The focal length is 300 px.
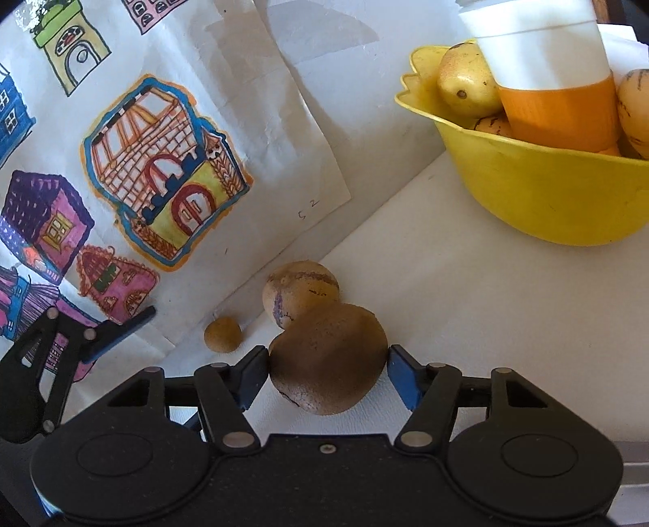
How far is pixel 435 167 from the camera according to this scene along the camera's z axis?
9.63 inches

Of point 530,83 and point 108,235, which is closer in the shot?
point 530,83

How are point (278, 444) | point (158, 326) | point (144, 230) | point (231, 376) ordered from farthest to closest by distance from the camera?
point (158, 326) > point (144, 230) > point (231, 376) > point (278, 444)

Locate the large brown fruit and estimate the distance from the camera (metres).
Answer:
(328, 356), 0.126 metres

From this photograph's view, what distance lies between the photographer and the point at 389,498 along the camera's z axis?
4.0 centimetres

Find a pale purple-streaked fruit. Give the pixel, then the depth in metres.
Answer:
[300,292], 0.183 metres

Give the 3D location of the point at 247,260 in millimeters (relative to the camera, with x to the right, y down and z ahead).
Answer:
(-54, -13, 201)

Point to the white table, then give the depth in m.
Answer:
(425, 303), 0.181 m

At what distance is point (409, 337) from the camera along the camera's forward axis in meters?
0.173

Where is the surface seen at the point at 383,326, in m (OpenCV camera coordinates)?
(0.035, 0.029, 0.185)

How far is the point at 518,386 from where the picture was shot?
73 millimetres

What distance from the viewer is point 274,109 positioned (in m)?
0.160

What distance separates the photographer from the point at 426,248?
0.203 metres

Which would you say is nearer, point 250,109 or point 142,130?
point 142,130

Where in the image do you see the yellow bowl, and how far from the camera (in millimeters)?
[548, 195], 113 millimeters

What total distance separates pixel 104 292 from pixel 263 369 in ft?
0.381

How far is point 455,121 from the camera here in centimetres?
18.1

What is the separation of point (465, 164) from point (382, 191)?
9.0cm

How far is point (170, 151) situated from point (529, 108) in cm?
19.4

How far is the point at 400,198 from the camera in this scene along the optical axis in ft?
0.791
